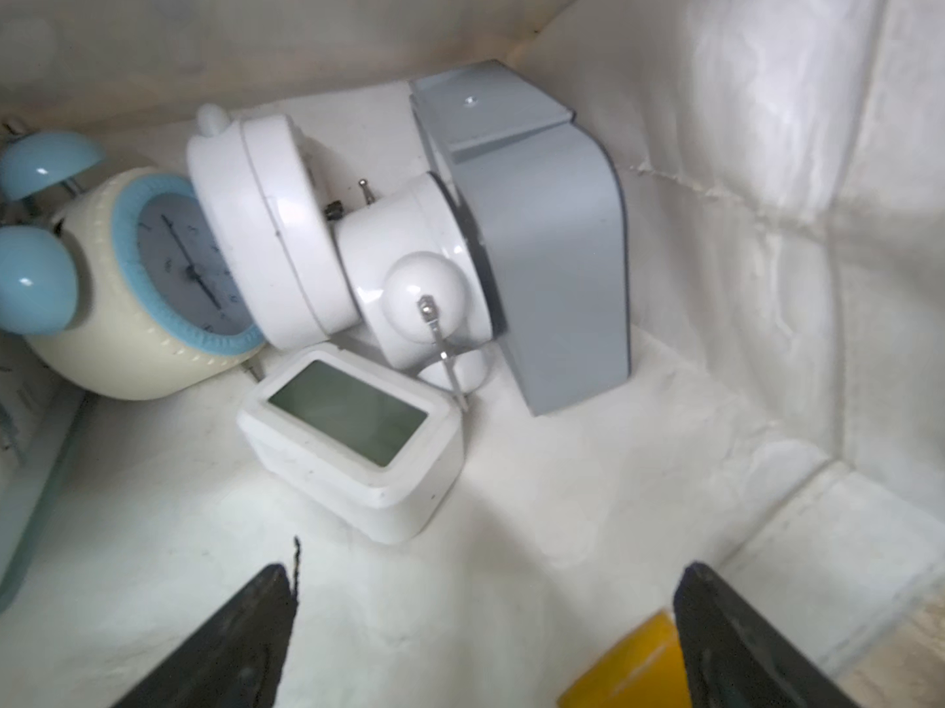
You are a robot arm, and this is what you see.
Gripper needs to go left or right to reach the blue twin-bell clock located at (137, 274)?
left
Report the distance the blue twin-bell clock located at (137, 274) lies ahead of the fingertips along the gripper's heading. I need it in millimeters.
92
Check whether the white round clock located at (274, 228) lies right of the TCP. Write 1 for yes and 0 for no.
0
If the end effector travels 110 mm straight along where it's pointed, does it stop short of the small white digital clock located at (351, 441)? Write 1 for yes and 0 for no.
0
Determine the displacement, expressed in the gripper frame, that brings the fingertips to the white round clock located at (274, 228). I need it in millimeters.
81 left, 50 up, 102 forward
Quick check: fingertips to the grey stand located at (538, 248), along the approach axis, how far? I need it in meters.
0.070
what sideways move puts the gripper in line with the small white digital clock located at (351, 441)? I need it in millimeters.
52 left
